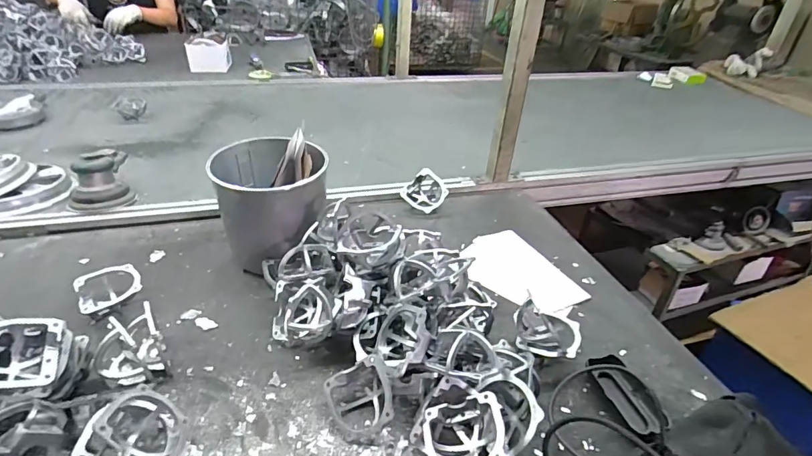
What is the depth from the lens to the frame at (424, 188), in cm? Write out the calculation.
Edges: (440, 177), (410, 206)
Actual size across the view ≈ 8.5 cm
Size in the image = √((440 − 410)² + (206 − 177)²) = 42 px
Focal length ≈ 450 px
Depth = focal length × actual size ÷ size in the image = 450 × 8.5 ÷ 42 = 91.1 cm
